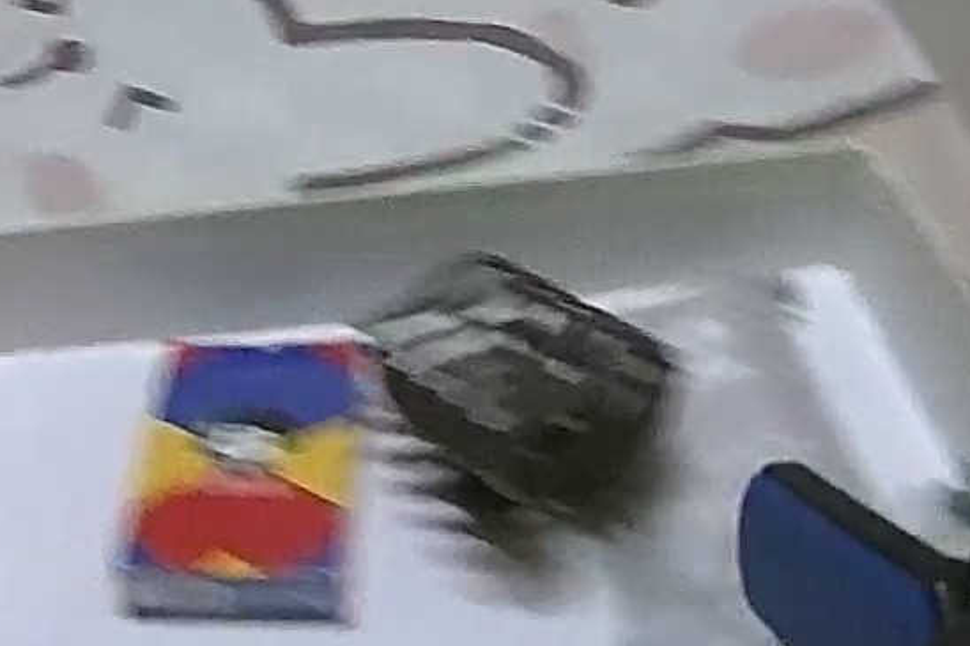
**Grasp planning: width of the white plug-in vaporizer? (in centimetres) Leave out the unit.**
Not in view

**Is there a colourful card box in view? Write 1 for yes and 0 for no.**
1

